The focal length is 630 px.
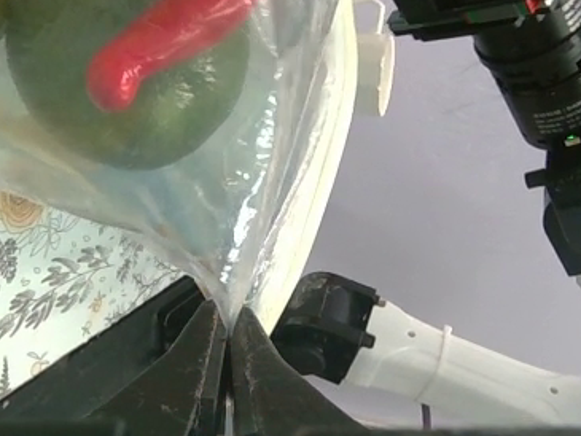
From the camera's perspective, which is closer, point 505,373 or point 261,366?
point 261,366

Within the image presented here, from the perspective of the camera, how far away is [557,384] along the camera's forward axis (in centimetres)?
51.6

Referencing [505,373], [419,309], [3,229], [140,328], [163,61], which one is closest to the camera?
[163,61]

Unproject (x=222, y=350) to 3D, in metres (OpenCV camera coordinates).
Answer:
(-0.012, 0.024, 0.111)

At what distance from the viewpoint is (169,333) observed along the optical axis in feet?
1.605

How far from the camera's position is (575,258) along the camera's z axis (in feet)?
1.278

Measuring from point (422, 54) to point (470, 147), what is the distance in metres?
0.123

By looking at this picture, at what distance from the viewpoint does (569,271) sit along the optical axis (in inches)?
15.70

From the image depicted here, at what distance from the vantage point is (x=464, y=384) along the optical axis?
19.88 inches

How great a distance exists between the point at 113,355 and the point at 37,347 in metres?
0.093

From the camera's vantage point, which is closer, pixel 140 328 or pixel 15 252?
pixel 15 252

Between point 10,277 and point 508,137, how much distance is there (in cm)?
61.0

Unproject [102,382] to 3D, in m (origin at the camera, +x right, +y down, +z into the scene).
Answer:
(-0.129, 0.113, 0.414)

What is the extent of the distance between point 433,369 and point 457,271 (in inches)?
12.63

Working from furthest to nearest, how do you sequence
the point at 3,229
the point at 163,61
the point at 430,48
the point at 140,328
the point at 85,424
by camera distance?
the point at 430,48, the point at 140,328, the point at 3,229, the point at 163,61, the point at 85,424

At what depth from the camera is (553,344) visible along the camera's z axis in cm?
79.7

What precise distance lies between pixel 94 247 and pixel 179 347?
0.945 feet

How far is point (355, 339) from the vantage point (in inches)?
19.76

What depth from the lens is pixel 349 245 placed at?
0.841 meters

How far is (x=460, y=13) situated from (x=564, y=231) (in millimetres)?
156

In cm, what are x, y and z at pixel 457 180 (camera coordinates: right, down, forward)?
(20.1, -4.5, 78.2)

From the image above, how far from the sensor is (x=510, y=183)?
0.766 meters

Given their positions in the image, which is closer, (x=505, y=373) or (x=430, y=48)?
(x=505, y=373)
